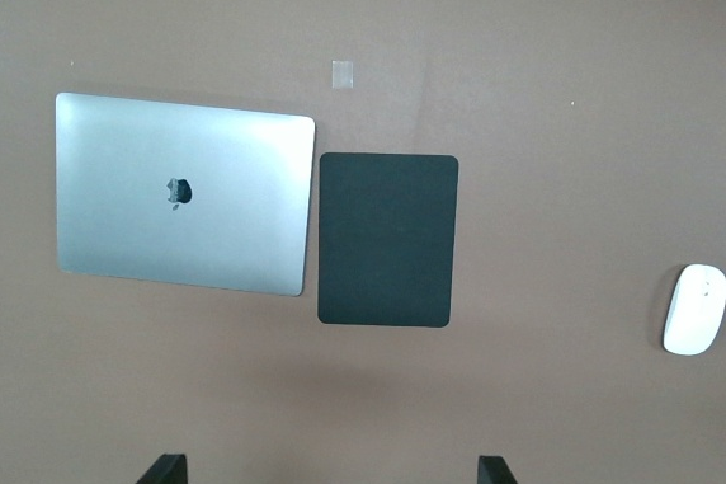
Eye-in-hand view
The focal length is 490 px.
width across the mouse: 61 mm
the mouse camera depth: 578 mm
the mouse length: 112 mm
